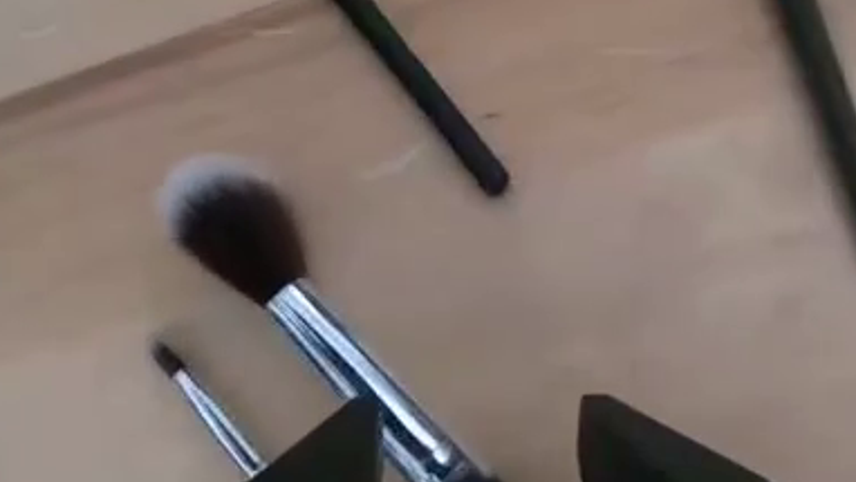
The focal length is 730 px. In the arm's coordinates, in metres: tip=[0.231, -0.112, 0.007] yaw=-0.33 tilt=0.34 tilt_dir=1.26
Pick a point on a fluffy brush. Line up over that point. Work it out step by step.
Fluffy brush: at (348, 355)
Going straight down, the gripper lands at: (480, 418)
Offset right in the image ≈ -0.022 m
Offset up in the image ≈ 0.012 m
Image right, in the arm's axes = (cos(yaw), sin(yaw)) = (cos(-0.33), sin(-0.33)) = (0.946, -0.324)
Image up, in the arm's axes = (-sin(yaw), cos(yaw)) = (0.324, 0.946)
Move = offset right * image right + offset up * image up = -0.022 * (0.946, -0.324) + 0.012 * (0.324, 0.946) = (-0.017, 0.018) m
Target = tip + move = (0.231, -0.112) + (-0.017, 0.018) = (0.214, -0.094) m
Distance to move = sqrt((-0.017)^2 + 0.018^2) = 0.025 m
Already lined up (within 0.02 m)? 0.025 >= 0.02, so no
